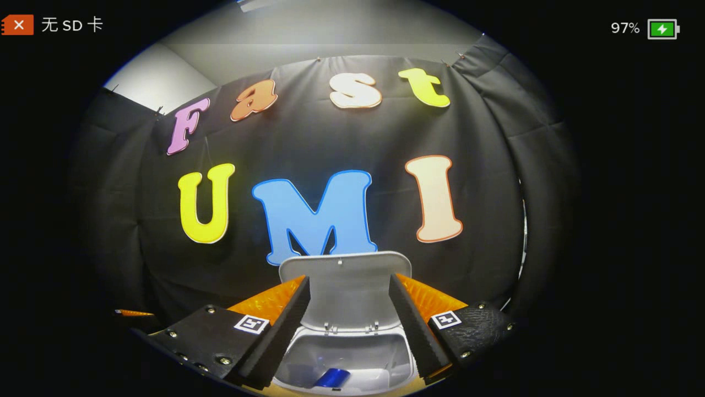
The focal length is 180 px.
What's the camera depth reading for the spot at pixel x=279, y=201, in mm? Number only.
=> 472
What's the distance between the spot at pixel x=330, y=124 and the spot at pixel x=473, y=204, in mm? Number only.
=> 557
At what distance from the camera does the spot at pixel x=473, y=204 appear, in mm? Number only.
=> 483
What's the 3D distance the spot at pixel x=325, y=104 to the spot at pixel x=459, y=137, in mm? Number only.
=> 494
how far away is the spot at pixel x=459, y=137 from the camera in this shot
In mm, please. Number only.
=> 507
